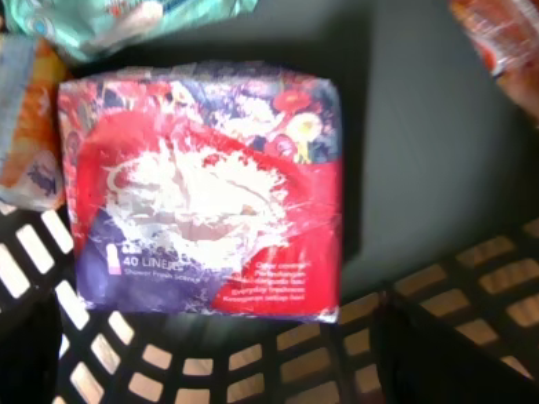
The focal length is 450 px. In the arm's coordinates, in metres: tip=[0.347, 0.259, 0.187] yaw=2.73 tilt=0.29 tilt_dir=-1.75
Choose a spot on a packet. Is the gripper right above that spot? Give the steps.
Packet: at (201, 146)
Where the gripper would land: (227, 191)
Error right in the picture ~ -0.011 m
Error up in the picture ~ 0.019 m
Picture right, in the arm's axes = (cos(yaw), sin(yaw)) = (cos(2.73), sin(2.73)) = (-0.916, 0.400)
Picture up, in the arm's axes = (-sin(yaw), cos(yaw)) = (-0.400, -0.916)
Move = error right * picture right + error up * picture up = -0.011 * (-0.916, 0.400) + 0.019 * (-0.400, -0.916) = (0.002, -0.022) m
Goal = tip + move = (0.347, 0.259) + (0.002, -0.022) = (0.349, 0.237) m
Length of the move = sqrt(0.002**2 + (-0.022)**2) = 0.022 m
Lined up (within 0.02 m)? 0.022 >= 0.02, so no
